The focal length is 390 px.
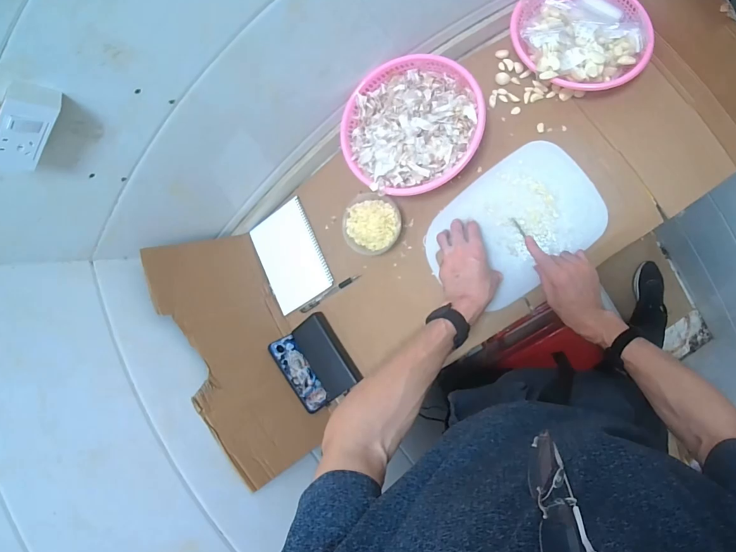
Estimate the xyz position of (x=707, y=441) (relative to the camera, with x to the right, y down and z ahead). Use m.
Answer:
(0.356, 0.177, 0.270)

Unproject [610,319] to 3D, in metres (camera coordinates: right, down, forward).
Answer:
(0.343, 0.059, 0.476)

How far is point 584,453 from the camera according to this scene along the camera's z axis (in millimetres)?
222

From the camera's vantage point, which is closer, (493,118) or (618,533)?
(618,533)

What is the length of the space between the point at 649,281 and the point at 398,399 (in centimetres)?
119.1

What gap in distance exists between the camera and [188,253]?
731 millimetres

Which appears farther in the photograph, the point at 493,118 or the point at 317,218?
the point at 317,218

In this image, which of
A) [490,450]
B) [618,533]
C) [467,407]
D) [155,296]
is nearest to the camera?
[618,533]

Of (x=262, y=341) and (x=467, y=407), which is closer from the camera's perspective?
(x=467, y=407)

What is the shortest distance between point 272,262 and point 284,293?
0.071m

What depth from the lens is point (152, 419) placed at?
503mm

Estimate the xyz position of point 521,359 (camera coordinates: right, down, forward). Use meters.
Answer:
(0.371, 0.203, 0.881)

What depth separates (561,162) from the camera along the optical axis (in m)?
0.586

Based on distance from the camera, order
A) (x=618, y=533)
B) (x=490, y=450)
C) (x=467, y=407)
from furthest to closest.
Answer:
1. (x=467, y=407)
2. (x=490, y=450)
3. (x=618, y=533)

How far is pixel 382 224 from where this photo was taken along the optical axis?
661mm

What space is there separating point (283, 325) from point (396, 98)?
0.488 metres

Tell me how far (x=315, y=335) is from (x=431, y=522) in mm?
553

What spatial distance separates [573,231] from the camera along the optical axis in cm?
58.5

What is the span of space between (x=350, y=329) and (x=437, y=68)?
1.666 ft

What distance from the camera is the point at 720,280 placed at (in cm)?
78.9

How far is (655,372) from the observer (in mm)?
373

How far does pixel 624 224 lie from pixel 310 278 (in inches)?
23.39

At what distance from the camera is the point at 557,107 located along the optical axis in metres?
0.591
